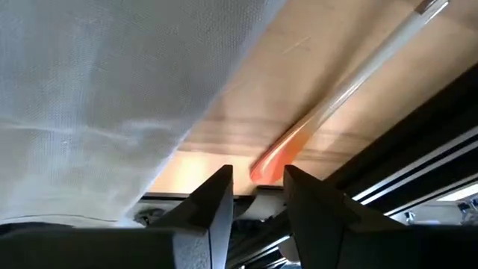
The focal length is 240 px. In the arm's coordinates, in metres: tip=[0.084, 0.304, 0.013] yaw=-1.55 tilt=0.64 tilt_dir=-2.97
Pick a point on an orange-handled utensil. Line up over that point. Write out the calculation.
Orange-handled utensil: at (299, 142)
Spot straight below the gripper: (255, 140)
Gap right in the image ≈ 0.022 m
Gap up in the image ≈ -0.001 m
Image right, in the arm's axes = (cos(yaw), sin(yaw)) = (cos(-1.55), sin(-1.55)) = (0.021, -1.000)
Image up, in the arm's axes = (-sin(yaw), cos(yaw)) = (1.000, 0.021)
Move = gap right × image right + gap up × image up = 0.022 × (0.021, -1.000) + (-0.001) × (1.000, 0.021) = (-0.001, -0.022) m
Goal = tip + move = (0.084, 0.304) + (-0.001, -0.022) = (0.083, 0.282) m
Distance to move = √((-0.001)² + (-0.022)²) = 0.022 m
Lined up to begin with (within 0.02 m)? 0.022 ≥ 0.02, so no
